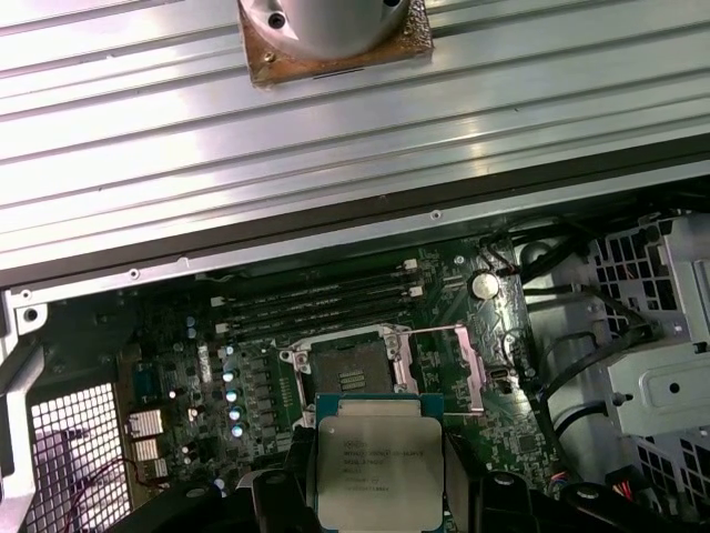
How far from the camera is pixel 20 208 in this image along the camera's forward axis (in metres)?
0.368

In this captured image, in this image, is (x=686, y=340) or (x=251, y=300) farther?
(x=251, y=300)

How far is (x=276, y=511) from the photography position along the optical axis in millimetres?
88

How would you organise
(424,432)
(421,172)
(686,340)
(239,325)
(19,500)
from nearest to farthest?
(424,432)
(19,500)
(686,340)
(239,325)
(421,172)

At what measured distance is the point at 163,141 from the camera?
0.372 m

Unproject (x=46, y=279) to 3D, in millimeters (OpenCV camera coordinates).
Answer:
(-138, 3, 194)

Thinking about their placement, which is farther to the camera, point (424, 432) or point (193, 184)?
point (193, 184)

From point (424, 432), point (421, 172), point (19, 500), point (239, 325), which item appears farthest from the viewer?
point (421, 172)

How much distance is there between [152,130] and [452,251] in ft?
0.892

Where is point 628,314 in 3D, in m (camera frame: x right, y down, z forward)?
(0.191, 0.030, 0.304)

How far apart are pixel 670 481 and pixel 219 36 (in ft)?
1.615

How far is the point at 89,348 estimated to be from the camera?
0.253 metres

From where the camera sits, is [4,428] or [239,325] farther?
[239,325]

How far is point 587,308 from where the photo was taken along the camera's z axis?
351 millimetres

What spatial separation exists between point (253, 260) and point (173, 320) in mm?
181

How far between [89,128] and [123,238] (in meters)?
0.100

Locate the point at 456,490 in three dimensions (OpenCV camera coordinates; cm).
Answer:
(2.9, 6.3, 12.5)

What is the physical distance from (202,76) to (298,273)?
194mm

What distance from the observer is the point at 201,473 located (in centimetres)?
33.0

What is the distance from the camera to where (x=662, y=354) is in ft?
0.835

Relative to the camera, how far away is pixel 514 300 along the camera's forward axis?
340 millimetres

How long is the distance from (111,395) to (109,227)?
146 mm

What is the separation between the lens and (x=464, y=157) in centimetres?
36.8
